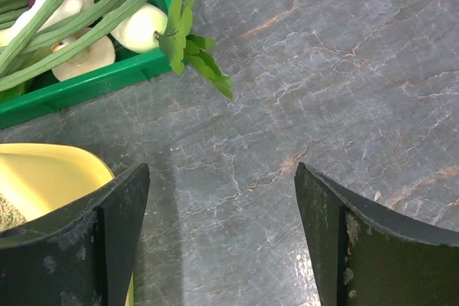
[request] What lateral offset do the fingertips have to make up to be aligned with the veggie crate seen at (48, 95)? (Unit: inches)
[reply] Close to 7.4 in to the left.
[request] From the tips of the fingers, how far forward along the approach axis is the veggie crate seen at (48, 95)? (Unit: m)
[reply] Approx. 0.173 m.
